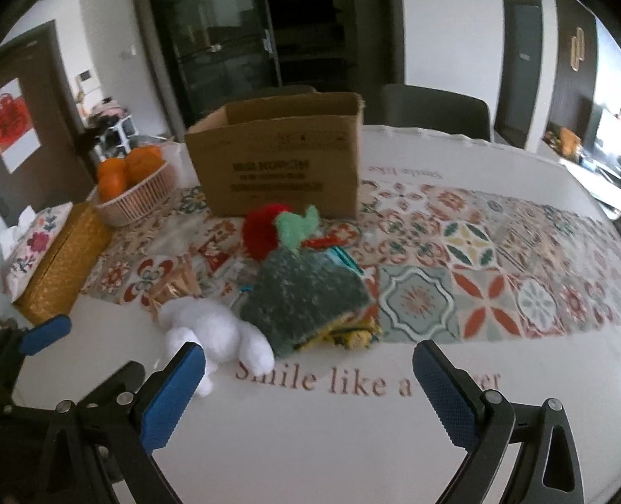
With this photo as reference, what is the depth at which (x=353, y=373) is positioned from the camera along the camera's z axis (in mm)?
219

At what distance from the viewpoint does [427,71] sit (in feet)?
3.400

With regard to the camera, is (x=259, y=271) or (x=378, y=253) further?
(x=378, y=253)

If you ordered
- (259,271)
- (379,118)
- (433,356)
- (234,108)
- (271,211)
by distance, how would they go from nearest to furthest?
(433,356) < (259,271) < (271,211) < (234,108) < (379,118)

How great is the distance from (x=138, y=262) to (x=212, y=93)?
1562 mm

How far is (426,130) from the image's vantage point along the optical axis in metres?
0.583

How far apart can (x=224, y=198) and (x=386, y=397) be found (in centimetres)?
34.3

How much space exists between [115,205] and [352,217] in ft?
1.450

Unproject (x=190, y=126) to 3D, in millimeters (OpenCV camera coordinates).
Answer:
(-886, -951, 1588)

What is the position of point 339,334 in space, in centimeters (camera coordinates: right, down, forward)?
(2.7, 7.7, 22.8)

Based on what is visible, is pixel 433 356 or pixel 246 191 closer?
pixel 433 356

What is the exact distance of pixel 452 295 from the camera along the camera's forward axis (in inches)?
10.30

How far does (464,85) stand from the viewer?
102.9 centimetres

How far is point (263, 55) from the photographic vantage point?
3.892ft

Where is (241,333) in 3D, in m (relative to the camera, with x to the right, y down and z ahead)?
(-0.064, 0.074, 0.220)

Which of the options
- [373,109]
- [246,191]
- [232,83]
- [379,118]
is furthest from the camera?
[373,109]

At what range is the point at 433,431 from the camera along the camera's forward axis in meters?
0.168

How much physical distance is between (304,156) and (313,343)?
0.214 m

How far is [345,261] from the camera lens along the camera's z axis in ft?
0.912

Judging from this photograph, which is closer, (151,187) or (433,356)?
(433,356)

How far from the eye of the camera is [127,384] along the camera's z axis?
95 millimetres

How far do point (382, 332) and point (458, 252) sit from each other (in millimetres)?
163

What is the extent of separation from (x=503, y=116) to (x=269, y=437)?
154.53 inches
